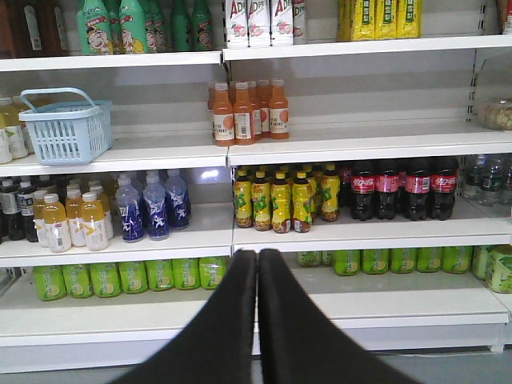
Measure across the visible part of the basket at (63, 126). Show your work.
True span: about 24.6 cm
Endpoints: (28, 127), (110, 125)
Apparent span = sqrt((110 - 28)^2 + (127 - 125)^2) = 82 px
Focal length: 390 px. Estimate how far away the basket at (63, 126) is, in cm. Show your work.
Distance = focal length * true span / apparent span = 390 * 24.6 / 82 = 117.0 cm
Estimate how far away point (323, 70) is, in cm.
142.7
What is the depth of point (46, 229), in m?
1.224
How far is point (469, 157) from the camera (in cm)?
150.3
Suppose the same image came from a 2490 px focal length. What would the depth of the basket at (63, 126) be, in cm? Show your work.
Distance = focal length * true span / apparent span = 2490 * 24.6 / 82 = 747.0 cm
